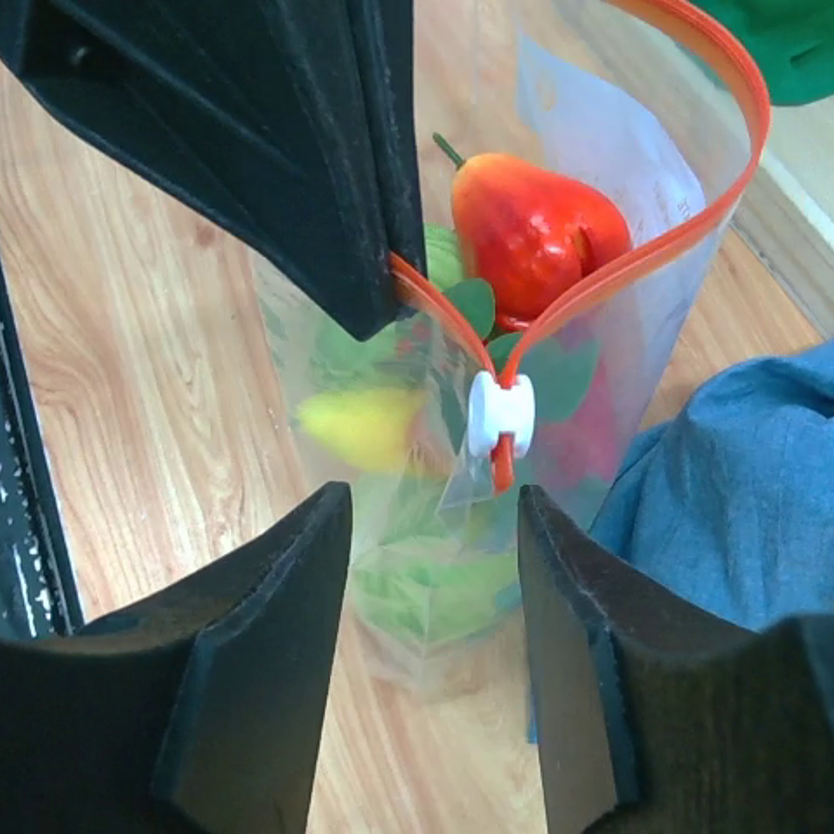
Operator: Is the white slider left or right of the robot hand?
Robot: Right for the white slider.
Operator: distance camera the white slider
Robot: About 12.3 cm.
